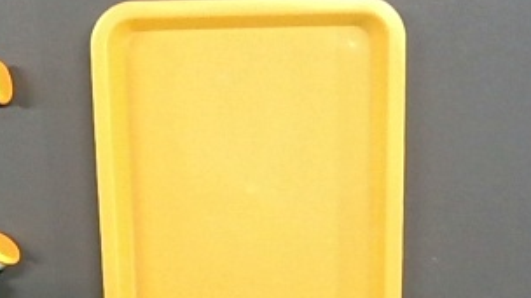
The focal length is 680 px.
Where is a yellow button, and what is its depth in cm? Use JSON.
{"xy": [0, 84], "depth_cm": 58.4}
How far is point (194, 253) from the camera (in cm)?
62.6
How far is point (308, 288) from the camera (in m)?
0.628
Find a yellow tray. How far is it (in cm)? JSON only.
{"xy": [248, 112], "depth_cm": 60.4}
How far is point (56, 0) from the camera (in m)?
0.597
